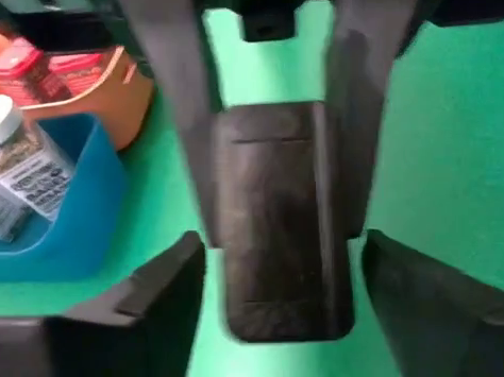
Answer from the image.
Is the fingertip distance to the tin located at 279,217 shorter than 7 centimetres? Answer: yes
